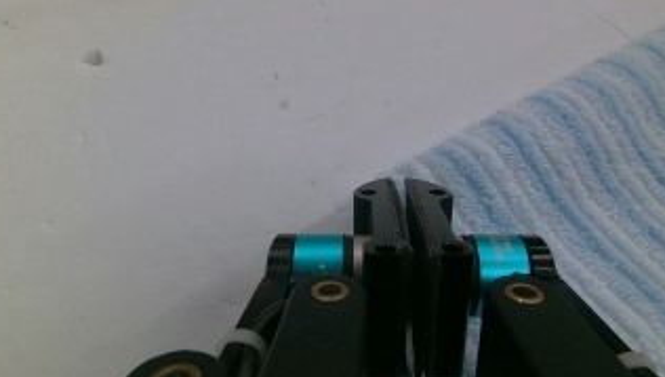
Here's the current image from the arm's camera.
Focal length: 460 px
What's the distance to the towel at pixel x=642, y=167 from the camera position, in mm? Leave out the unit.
132
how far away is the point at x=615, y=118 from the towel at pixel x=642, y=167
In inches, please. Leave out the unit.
0.7
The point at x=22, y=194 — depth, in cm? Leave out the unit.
11.3
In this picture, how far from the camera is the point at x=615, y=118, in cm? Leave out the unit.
13.9
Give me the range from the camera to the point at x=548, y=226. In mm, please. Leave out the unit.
110
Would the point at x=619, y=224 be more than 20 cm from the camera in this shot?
No.
